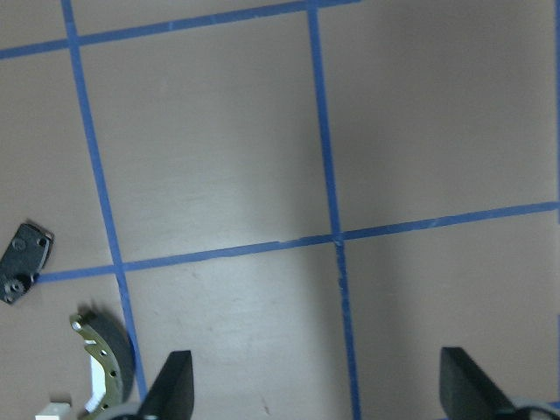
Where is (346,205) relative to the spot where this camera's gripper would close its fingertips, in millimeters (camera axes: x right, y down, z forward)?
(55, -64, 272)

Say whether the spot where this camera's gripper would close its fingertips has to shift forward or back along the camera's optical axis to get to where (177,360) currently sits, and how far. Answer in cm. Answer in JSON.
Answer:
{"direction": "back", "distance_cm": 2.5}

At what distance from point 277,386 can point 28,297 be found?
0.294m

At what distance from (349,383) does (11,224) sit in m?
0.411

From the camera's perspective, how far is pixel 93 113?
1.362 ft

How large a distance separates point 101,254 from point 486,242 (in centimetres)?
41.7

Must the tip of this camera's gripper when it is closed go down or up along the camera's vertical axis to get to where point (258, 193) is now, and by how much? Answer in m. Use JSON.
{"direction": "up", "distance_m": 0.076}

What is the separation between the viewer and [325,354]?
45.9 centimetres

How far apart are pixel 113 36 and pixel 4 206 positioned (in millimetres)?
213

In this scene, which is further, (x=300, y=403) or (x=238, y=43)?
(x=300, y=403)

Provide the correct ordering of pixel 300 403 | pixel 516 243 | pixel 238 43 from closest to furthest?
pixel 238 43, pixel 516 243, pixel 300 403

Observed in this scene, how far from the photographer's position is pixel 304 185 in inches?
16.88

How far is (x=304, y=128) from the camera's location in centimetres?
41.9

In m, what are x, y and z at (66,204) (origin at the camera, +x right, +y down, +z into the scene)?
(-0.228, -0.008, 0.430)

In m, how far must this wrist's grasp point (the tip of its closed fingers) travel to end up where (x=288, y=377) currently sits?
0.331

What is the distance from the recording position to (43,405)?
0.467 metres

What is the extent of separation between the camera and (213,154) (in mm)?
423

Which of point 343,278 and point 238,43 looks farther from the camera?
point 343,278

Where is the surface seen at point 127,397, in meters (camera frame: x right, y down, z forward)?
(-0.175, 0.210, 0.458)

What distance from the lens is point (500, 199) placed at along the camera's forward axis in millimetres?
433

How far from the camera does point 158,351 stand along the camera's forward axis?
18.00 inches

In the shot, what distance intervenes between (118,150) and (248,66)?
0.159m

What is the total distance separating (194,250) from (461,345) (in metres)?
0.317

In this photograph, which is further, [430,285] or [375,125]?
[430,285]

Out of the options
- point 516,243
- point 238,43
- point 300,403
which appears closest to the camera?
point 238,43

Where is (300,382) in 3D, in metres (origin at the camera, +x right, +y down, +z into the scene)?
(0.021, 0.196, 0.464)

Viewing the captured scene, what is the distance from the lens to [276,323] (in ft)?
1.485
